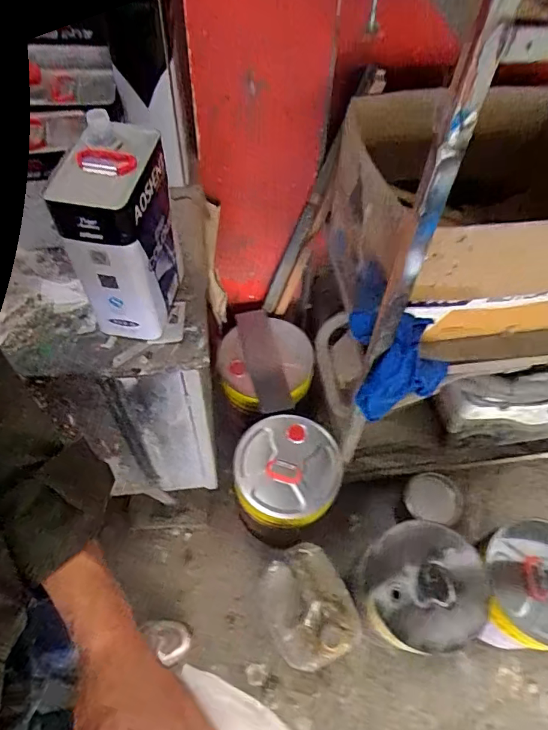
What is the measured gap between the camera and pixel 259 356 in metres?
1.301

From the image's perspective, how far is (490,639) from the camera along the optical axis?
111.8 centimetres

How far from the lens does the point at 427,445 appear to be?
1362mm

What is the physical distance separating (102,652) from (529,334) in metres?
0.954

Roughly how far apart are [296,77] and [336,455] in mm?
815

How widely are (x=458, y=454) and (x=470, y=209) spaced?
0.754 meters

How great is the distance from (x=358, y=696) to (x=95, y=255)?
1233 millimetres

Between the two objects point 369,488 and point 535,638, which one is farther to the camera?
point 369,488

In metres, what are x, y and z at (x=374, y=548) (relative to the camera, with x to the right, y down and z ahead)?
(0.230, 0.421, 1.089)

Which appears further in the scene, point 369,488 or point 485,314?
point 369,488

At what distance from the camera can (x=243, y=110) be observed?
90.7cm

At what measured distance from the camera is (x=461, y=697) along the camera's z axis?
1.214m

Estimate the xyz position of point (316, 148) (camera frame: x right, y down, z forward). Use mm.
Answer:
(84, -432, 947)

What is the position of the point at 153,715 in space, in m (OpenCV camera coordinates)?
(-0.084, 0.245, 0.332)

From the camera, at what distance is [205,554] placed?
135.8 cm

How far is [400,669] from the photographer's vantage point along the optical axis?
1.243 meters

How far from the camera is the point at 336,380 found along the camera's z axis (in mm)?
1328

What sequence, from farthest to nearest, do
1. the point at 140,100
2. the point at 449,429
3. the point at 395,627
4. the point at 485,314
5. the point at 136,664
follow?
the point at 449,429 > the point at 395,627 > the point at 485,314 > the point at 140,100 > the point at 136,664

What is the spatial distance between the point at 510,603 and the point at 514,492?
0.542m

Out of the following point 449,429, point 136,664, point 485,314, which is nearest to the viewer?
point 136,664

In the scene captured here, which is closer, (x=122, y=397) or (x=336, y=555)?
(x=122, y=397)

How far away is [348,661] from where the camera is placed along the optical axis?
1194 millimetres

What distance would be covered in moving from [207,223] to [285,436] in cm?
55.2
